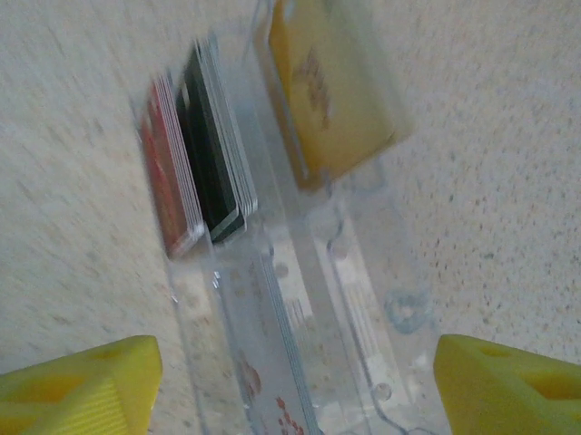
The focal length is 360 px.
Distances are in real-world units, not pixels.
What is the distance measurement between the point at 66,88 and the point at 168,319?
0.536 feet

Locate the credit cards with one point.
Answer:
(277,316)

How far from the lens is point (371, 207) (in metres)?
0.239

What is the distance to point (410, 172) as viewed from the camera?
250mm

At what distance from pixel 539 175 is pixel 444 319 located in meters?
0.137

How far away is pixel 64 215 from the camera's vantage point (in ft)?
0.690

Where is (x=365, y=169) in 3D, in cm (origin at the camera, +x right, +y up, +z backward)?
(5.1, 3.5, -24.5)

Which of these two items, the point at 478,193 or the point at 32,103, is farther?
the point at 478,193

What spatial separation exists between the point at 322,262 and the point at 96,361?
0.162 meters

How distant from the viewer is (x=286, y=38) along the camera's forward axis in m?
0.158

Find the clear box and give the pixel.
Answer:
(382, 272)

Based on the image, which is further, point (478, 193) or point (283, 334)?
point (478, 193)

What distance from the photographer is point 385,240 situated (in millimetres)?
235

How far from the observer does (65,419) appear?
5.8cm

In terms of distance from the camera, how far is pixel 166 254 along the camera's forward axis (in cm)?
21.2

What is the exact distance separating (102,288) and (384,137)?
17.7 cm

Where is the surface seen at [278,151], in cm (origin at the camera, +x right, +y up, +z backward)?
(-0.9, 4.7, -23.9)

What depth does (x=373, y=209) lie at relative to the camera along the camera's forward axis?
239 mm

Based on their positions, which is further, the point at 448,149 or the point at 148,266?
the point at 448,149
